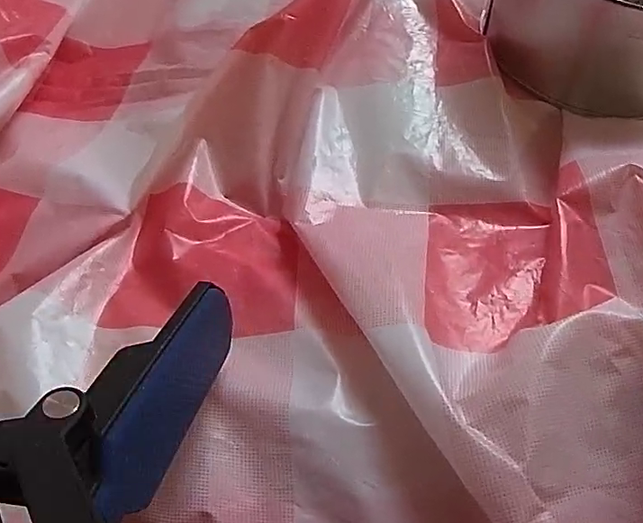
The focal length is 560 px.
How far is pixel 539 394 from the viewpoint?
10.5 cm

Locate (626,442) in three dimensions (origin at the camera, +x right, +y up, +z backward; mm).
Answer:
(57, -39, -95)

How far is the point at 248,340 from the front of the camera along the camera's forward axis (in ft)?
0.46

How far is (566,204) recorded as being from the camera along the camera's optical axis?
140mm

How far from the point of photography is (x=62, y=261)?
16.0 centimetres

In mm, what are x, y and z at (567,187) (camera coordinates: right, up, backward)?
(68, 19, -143)

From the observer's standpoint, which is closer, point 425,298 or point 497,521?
point 497,521

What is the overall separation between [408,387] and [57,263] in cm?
11.1

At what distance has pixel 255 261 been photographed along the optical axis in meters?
0.16

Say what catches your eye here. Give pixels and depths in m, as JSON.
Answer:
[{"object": "round metal tin", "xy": [604, 20], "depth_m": 0.154}, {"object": "red-and-white checked plastic sheet", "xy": [113, 87], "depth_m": 0.225}]

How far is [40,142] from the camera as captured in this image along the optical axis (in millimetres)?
197

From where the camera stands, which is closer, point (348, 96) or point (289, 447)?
point (289, 447)

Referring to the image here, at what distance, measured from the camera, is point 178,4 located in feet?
0.81

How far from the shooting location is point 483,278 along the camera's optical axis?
0.14 metres

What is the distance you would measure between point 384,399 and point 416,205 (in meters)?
0.07

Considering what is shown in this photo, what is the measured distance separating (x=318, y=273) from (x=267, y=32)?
91mm

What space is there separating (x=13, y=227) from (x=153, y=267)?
5.5cm
